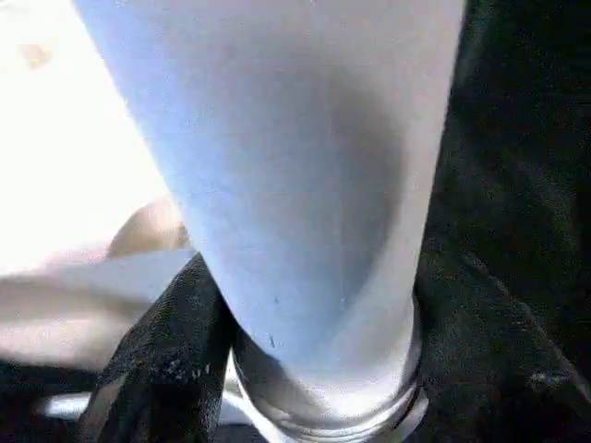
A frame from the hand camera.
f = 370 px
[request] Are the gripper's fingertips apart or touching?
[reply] Apart
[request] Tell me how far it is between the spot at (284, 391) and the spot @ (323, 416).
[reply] 1.1 cm
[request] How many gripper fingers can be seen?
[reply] Two gripper fingers can be seen.
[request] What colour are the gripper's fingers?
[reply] Black
